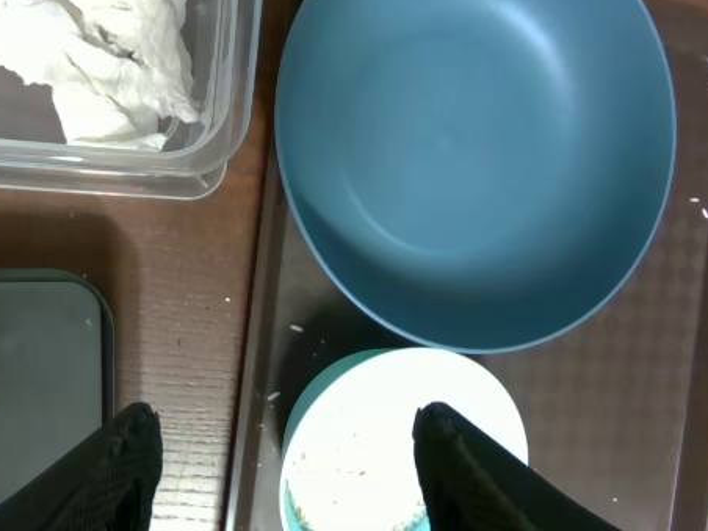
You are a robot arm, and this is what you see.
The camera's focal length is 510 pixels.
<question>How much reach is still needed along the approach axis to get level with the bowl seen at (368,392)? No need to be exact.</question>
<answer>~124mm.</answer>
<question>If I wanted my jaws lined up with the bowl seen at (368,392), how far would I slide sideways? No need to be exact.</question>
<answer>42mm right.</answer>
